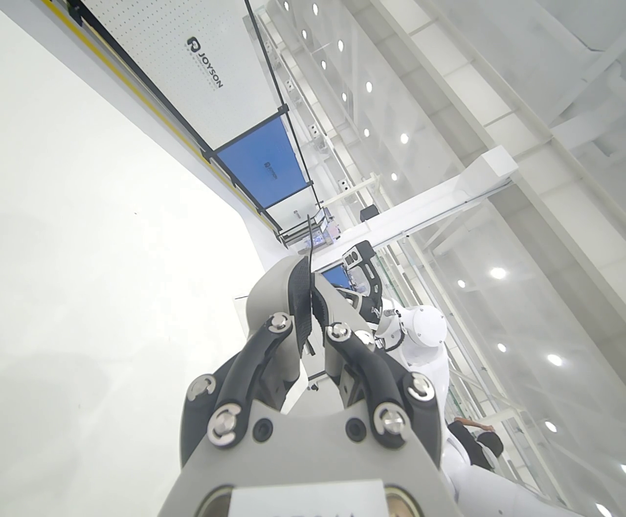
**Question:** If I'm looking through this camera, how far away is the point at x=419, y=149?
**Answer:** 11.0 ft

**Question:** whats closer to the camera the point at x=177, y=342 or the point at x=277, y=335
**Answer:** The point at x=277, y=335

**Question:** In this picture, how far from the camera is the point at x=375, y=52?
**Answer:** 10.9 ft

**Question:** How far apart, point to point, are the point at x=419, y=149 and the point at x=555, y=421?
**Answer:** 14.3 ft

